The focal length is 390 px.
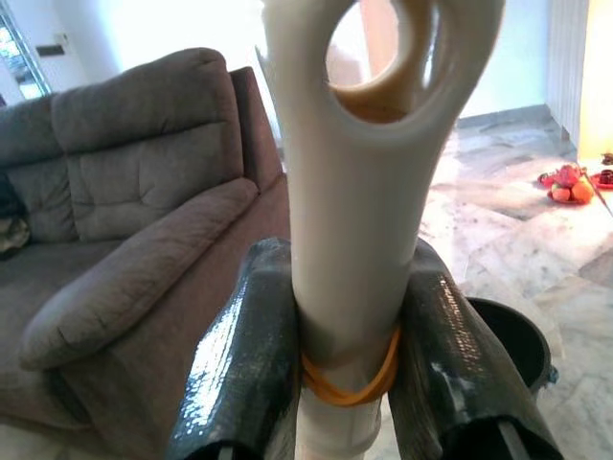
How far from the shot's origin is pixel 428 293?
0.069 meters

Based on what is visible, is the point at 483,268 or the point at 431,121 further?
the point at 483,268

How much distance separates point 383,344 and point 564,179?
1.909 m

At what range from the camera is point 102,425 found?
891 mm

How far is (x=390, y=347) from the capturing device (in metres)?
0.070

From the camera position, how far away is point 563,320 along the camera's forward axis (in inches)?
43.06

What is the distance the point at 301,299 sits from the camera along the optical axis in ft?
0.219

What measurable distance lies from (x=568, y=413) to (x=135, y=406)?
3.083ft

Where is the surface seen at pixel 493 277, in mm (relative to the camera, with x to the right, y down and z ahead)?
(632, 167, 1334)

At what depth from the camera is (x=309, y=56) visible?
0.233ft

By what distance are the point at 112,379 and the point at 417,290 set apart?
0.888 meters

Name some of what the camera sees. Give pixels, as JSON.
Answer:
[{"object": "brush handle", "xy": [359, 193]}]

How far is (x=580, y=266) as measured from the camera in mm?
1277

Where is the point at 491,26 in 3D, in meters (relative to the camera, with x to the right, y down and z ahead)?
(0.036, -0.039, 0.076)

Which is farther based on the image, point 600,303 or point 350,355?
point 600,303

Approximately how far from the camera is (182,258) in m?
0.872

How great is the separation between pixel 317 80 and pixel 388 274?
0.128 feet

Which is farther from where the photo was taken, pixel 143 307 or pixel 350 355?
pixel 143 307
